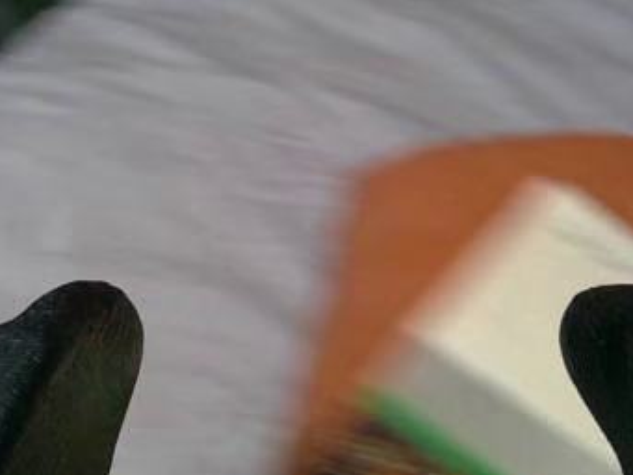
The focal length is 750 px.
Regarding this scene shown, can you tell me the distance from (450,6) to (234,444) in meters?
0.642

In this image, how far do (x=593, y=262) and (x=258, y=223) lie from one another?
297mm

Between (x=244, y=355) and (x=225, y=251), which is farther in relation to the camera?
(x=225, y=251)

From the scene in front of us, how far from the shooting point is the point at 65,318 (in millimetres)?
83

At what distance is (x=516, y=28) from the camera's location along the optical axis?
0.832 metres

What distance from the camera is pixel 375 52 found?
81.4 cm

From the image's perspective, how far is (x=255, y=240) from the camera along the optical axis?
558mm

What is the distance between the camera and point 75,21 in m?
0.965

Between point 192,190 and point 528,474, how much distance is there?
43.2 cm

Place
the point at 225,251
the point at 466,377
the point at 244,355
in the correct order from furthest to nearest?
1. the point at 225,251
2. the point at 244,355
3. the point at 466,377

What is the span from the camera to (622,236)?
34.2 centimetres

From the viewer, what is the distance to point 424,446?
24.5 centimetres

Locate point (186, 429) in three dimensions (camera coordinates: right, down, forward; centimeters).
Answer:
(-7.3, 10.9, 41.9)

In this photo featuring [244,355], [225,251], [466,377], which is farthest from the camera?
[225,251]

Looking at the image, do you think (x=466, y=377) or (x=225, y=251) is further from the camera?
(x=225, y=251)

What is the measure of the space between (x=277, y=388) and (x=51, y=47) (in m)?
0.647

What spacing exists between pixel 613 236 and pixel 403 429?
15.5 cm

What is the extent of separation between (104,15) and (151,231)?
1.641 feet

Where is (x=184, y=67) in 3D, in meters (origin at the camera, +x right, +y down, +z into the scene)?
(-0.145, -0.186, 0.828)

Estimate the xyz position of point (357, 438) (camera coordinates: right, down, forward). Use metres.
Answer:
(0.013, 0.066, 0.245)

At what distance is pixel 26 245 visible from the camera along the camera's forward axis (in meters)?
0.577

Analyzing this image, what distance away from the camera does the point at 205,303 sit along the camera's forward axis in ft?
1.656
